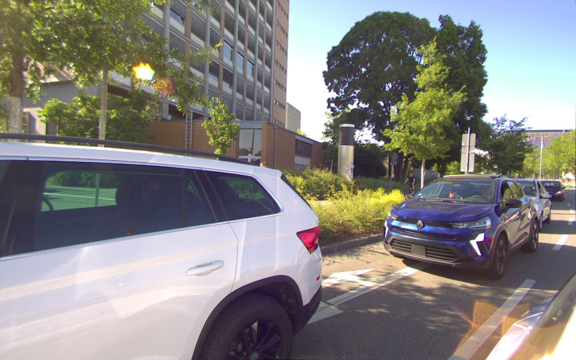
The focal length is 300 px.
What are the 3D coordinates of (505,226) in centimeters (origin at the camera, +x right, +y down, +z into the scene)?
(340, 73, 457)

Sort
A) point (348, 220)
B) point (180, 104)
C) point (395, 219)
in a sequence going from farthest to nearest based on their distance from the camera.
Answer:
point (348, 220) > point (395, 219) > point (180, 104)

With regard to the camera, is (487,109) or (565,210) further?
(487,109)

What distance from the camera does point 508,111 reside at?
1927cm

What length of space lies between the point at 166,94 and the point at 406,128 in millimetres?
9282

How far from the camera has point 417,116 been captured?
1068cm

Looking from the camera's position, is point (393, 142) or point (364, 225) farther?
point (393, 142)

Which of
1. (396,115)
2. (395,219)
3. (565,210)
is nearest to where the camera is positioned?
(395,219)

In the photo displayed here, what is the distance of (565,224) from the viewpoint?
10204 millimetres

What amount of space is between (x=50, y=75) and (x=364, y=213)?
22.4 ft

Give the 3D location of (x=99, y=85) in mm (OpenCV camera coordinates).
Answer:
(-2676, -1276, 4323)

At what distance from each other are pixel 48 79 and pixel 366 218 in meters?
6.81

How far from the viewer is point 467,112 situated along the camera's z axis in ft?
94.8

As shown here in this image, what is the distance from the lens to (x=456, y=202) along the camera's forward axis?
509 centimetres

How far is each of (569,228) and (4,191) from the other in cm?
1300

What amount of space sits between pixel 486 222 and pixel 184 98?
189 inches

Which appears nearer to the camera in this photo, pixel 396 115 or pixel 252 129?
pixel 396 115

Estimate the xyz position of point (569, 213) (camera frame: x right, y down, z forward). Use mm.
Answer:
(13374, 1656, 13948)

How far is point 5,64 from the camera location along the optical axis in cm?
364

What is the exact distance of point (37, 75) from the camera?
3.99 metres

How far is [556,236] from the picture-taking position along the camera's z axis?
8025 millimetres

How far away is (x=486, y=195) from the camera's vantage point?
19.4 feet

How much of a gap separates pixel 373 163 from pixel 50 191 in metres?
42.5
